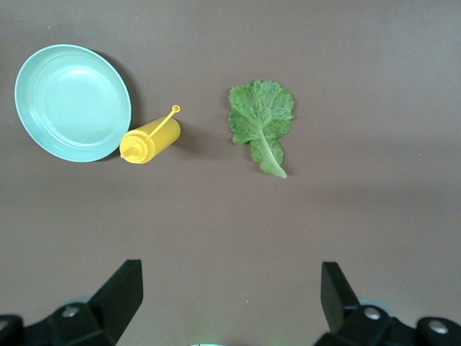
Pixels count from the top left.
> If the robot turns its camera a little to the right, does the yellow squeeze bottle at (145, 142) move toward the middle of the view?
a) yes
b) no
b) no
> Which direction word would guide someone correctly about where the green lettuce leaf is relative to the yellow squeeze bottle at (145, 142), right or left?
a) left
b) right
b) right
